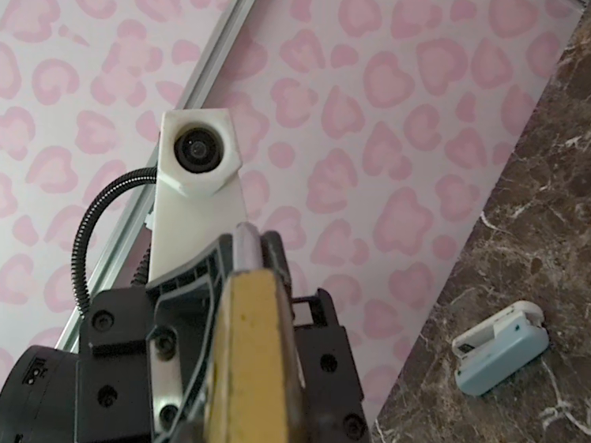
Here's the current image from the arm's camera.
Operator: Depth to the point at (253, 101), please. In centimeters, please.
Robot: 69.0 centimeters or so.
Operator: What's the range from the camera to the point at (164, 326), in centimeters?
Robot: Depth: 18.4 centimeters.
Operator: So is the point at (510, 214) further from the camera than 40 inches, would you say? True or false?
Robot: False.
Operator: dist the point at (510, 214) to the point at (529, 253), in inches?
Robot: About 2.6 inches, straight-line.
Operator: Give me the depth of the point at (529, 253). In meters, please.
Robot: Its depth is about 0.595 meters.
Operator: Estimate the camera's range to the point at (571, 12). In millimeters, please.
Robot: I'd estimate 743 millimeters.
